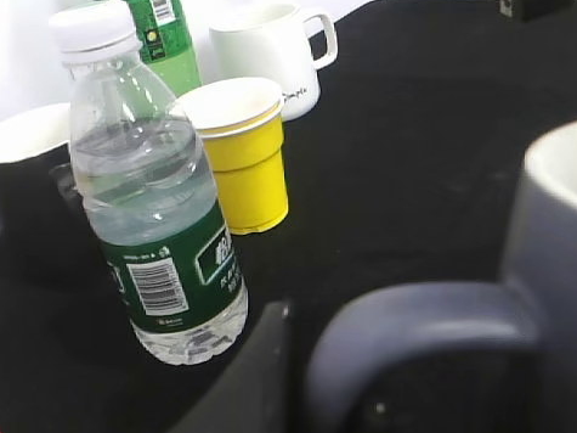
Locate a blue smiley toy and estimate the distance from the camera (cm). Not in this picture.
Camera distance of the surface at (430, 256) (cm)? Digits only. 33.7
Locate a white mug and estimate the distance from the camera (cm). (271, 55), 51.6 centimetres
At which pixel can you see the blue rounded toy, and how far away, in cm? Not found.
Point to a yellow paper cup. (241, 153)
